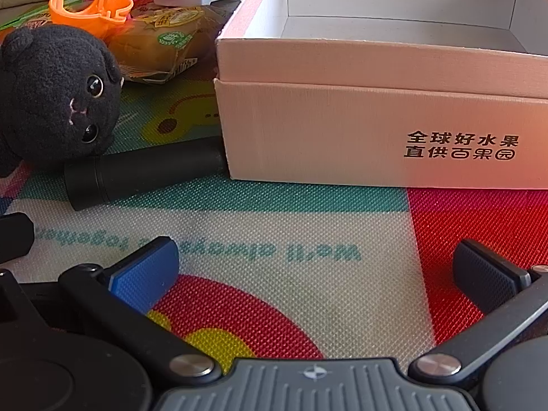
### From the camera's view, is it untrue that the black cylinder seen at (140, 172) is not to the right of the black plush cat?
yes

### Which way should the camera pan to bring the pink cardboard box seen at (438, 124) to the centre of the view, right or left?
right

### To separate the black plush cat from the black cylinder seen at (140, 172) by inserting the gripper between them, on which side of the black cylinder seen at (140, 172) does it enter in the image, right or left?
left

